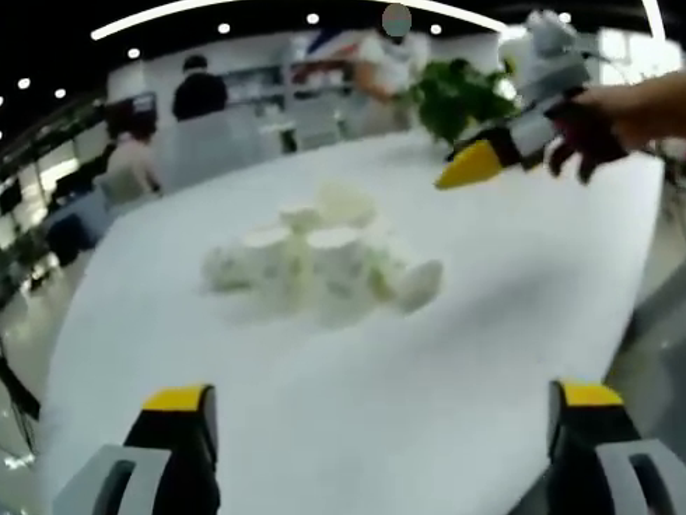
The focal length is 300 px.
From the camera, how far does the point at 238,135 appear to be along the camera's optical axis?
3.534ft

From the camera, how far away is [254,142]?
43.83 inches

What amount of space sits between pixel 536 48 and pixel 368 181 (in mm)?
542

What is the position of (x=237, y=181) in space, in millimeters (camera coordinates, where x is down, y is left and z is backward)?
(-254, 358, -937)

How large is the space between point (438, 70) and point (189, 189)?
36.48 inches

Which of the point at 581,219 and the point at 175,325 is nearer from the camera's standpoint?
the point at 175,325

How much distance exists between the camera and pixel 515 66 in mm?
187

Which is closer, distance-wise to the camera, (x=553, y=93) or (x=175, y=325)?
(x=553, y=93)

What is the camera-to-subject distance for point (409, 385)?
0.22 metres

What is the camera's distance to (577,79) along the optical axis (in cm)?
15.7

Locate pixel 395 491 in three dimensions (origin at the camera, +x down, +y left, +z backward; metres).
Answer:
(0.149, -0.029, -0.144)

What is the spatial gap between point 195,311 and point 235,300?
0.190 feet

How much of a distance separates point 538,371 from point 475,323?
0.08 meters

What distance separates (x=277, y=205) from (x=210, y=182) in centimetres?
54.0

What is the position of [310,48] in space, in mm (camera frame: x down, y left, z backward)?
(-3915, 714, -4580)

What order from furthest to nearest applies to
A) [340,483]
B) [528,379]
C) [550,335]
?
[550,335] > [528,379] > [340,483]

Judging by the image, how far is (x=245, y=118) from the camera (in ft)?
3.53

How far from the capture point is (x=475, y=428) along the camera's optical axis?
172 millimetres

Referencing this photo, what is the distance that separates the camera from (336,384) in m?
0.23

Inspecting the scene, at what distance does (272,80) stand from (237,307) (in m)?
5.37

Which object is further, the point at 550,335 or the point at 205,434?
the point at 550,335

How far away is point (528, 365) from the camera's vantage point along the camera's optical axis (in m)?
0.20

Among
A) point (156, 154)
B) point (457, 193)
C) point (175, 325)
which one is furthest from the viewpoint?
point (156, 154)
